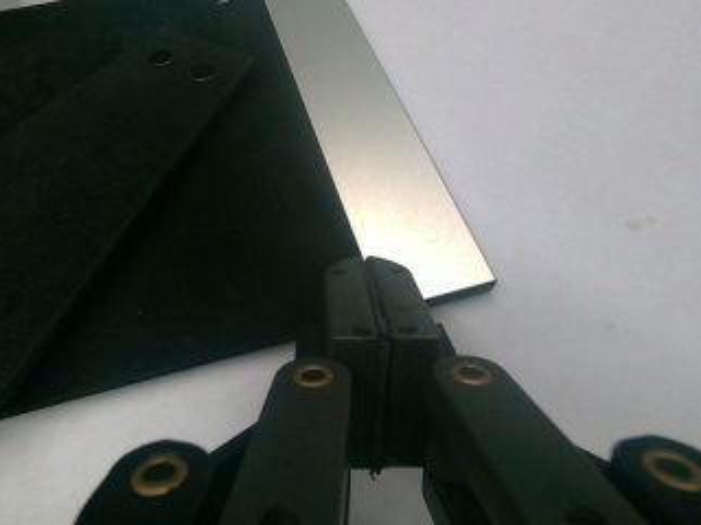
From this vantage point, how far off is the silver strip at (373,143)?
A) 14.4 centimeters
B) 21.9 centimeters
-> A
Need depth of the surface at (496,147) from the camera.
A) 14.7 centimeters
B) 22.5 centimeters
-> A
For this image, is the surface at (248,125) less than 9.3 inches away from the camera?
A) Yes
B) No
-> A
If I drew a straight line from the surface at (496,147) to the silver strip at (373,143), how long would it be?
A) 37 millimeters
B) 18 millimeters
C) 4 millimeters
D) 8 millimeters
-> A
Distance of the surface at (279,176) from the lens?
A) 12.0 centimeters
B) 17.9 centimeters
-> A
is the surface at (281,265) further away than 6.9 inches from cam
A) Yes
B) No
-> B
